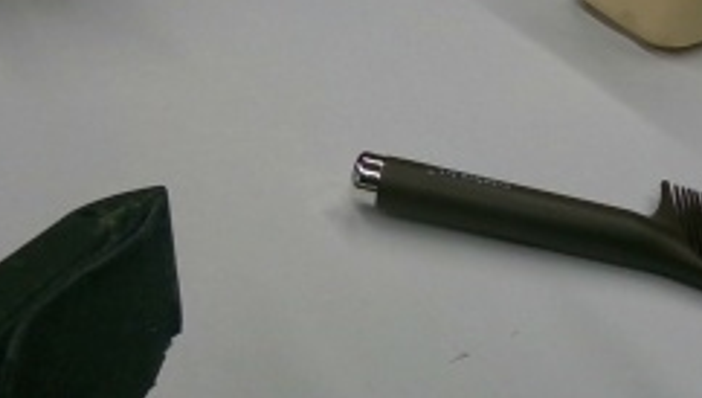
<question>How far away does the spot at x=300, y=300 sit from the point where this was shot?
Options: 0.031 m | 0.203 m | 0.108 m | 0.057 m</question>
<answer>0.203 m</answer>
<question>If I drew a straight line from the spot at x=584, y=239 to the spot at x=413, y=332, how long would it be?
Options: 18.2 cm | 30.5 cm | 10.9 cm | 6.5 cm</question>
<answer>6.5 cm</answer>
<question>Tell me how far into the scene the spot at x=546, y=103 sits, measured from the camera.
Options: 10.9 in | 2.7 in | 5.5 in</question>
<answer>10.9 in</answer>
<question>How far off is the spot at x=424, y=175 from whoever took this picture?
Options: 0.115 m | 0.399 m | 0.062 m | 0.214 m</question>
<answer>0.214 m</answer>
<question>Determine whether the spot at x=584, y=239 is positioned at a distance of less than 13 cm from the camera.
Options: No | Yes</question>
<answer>No</answer>
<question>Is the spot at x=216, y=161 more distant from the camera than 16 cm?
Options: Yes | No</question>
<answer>Yes</answer>
